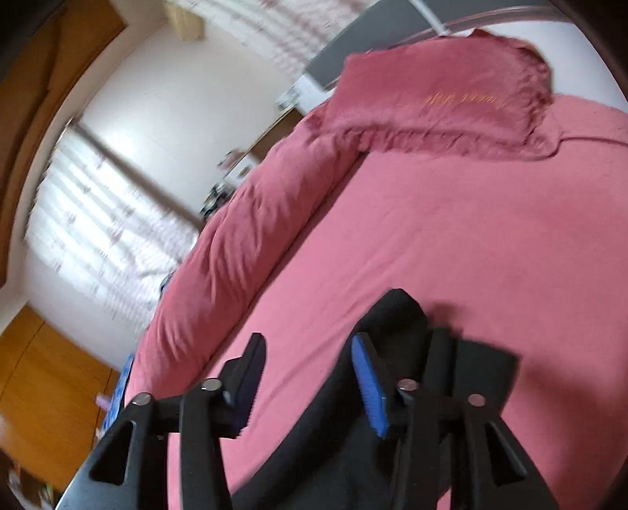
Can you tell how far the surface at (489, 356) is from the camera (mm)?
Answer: approx. 191 millimeters
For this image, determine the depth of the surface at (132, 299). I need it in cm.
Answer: approx. 210.6 centimeters
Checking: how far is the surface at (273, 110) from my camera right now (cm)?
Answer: approx. 219.9 centimeters
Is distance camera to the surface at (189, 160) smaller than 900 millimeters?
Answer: no
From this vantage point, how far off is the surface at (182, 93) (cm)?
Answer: approx. 177.8 centimeters
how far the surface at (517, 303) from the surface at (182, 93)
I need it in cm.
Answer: approx. 294.8 centimeters
